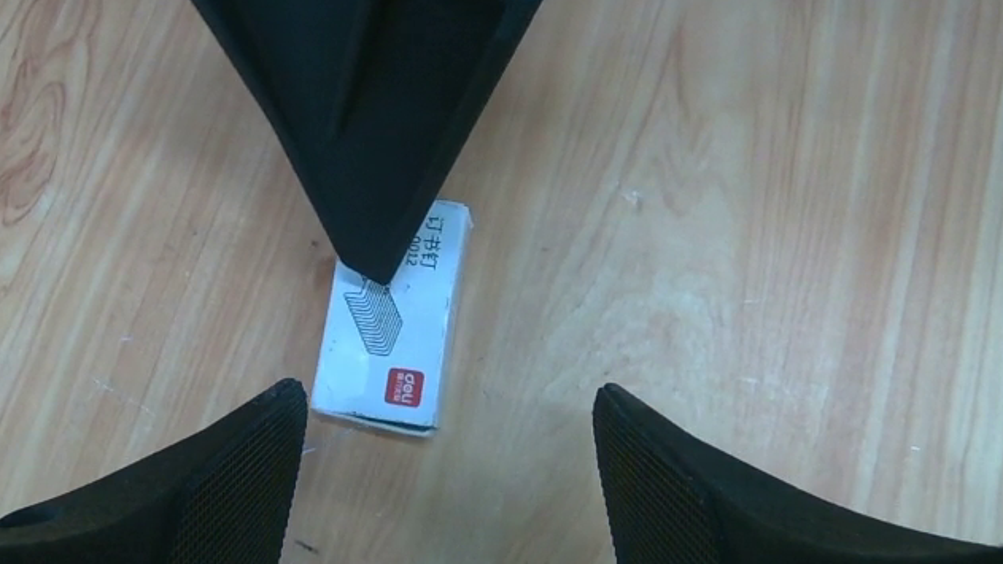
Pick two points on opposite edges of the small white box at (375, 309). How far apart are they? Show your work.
True size ~ 3.1 cm
Endpoints: (330, 302), (454, 322)
Size in pixels = sqrt((454 - 330)**2 + (322 - 302)**2) = 126 px
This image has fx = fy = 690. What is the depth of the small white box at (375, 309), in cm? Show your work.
Distance = focal length * true size / size in pixels = 690 * 3.1 / 126 = 17.0 cm
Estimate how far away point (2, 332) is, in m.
0.19
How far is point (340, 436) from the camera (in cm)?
17.7
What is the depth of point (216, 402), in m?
0.18
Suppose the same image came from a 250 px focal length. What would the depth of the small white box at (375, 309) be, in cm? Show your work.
Distance = focal length * true size / size in pixels = 250 * 3.1 / 126 = 6.2 cm
